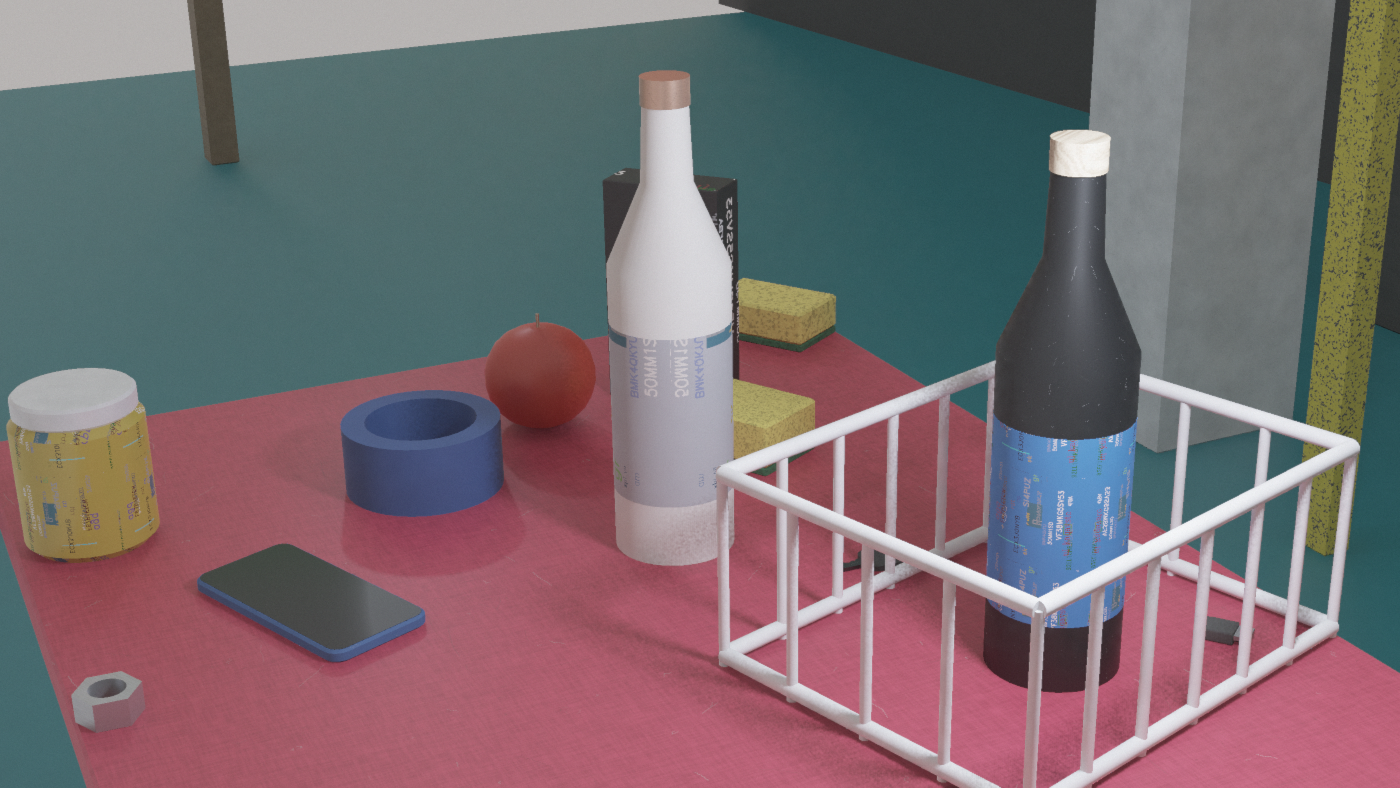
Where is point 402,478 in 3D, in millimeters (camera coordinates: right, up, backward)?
(-196, -56, -1275)

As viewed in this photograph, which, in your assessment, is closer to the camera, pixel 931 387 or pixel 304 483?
pixel 931 387

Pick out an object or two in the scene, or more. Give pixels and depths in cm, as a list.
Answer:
- plug (1223,630): 110.5 cm

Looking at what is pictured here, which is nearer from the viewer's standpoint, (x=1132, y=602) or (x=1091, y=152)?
(x=1091, y=152)

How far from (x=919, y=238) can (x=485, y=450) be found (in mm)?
2704

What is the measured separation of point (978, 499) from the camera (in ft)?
4.250

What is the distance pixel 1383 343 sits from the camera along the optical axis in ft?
10.831

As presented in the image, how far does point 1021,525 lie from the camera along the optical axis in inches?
40.67

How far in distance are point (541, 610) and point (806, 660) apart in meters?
0.168

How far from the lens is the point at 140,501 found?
1236 mm

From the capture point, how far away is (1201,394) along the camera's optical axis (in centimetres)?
113.6

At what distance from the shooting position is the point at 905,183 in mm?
4299

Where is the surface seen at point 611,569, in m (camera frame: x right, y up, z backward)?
(-0.055, -0.109, -1.208)

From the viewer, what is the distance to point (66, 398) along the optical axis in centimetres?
120.9

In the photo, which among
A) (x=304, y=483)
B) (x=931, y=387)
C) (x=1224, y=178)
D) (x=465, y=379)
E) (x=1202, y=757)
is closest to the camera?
(x=1202, y=757)

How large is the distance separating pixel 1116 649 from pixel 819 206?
3118mm

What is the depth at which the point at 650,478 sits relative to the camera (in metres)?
1.192

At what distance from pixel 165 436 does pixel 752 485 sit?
0.575 meters
